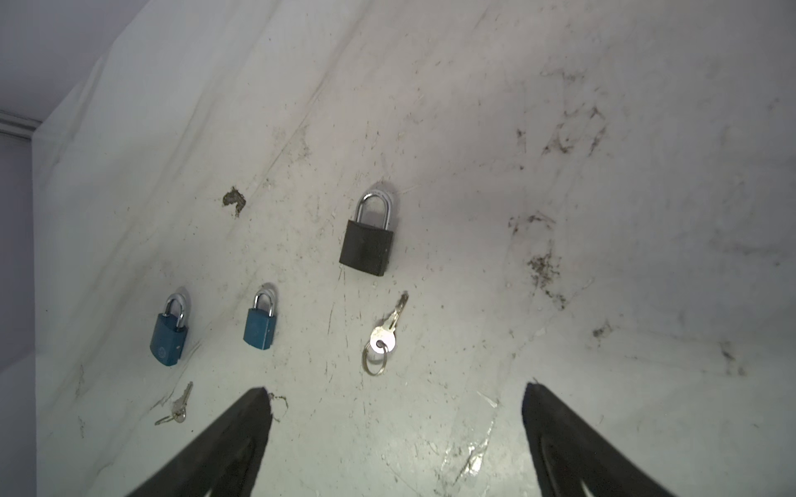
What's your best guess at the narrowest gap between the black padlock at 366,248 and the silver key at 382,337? 18 millimeters
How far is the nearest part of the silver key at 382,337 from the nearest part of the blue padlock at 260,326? 86 millimeters
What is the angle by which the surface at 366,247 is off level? 5 degrees
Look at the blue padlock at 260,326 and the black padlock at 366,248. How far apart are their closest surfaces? 78 millimeters
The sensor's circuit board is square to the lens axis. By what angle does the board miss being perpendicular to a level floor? 65 degrees
